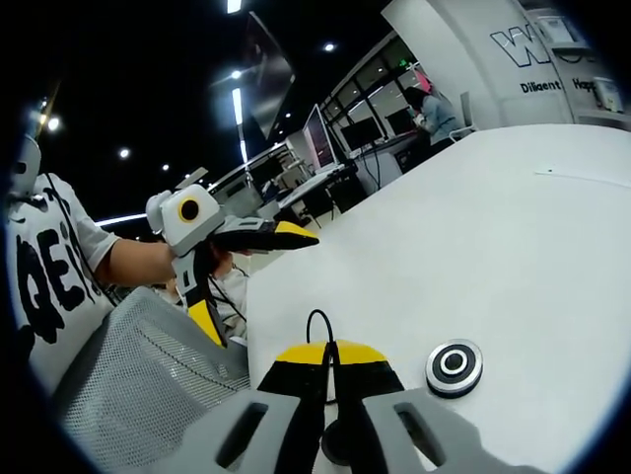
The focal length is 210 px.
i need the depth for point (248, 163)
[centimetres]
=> around 456.9 centimetres
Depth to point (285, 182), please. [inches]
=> around 154.5 inches
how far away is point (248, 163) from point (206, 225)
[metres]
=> around 5.045 metres
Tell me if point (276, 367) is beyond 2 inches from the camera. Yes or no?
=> yes
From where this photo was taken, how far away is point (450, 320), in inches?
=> around 6.0 inches
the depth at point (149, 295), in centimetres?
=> around 21.0 centimetres
